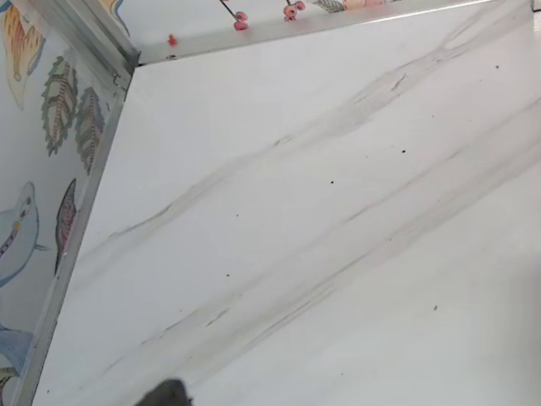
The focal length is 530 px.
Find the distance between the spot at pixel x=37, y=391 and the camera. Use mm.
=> 461 mm.
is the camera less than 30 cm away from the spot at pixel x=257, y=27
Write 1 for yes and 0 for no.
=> 0
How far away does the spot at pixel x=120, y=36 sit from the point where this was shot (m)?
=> 0.630 m.
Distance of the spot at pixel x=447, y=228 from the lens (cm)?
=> 38.6 cm.
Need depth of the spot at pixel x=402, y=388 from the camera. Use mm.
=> 352 mm.
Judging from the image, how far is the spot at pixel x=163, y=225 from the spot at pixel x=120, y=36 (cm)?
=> 24.1 cm.
